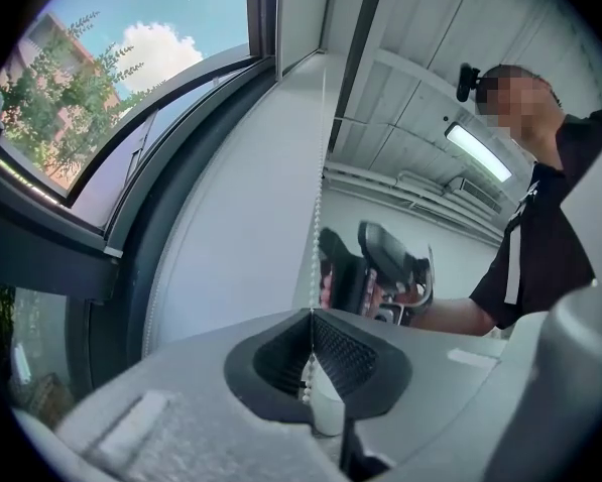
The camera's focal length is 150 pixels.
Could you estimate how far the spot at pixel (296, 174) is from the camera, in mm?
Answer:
roughly 256 mm
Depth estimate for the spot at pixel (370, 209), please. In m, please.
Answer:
roughly 1.887 m
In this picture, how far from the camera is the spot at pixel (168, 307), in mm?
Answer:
roughly 179 mm
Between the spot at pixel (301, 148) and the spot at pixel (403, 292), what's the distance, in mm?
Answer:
roughly 303 mm
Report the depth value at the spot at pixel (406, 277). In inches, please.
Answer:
roughly 5.6 in
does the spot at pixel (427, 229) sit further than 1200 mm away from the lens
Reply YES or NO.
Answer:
YES
